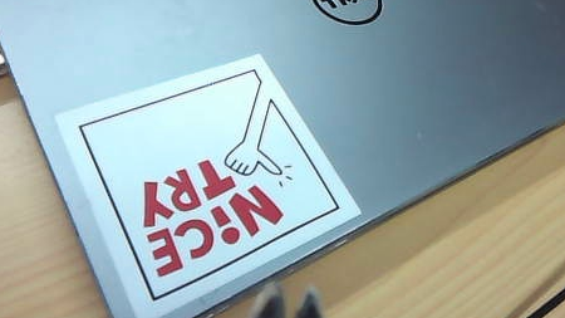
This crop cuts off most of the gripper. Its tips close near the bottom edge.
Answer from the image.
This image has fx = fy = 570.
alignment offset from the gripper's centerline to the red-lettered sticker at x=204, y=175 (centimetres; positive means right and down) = [-4.8, 6.0]
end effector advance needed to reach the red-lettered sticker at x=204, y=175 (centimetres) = 11.5
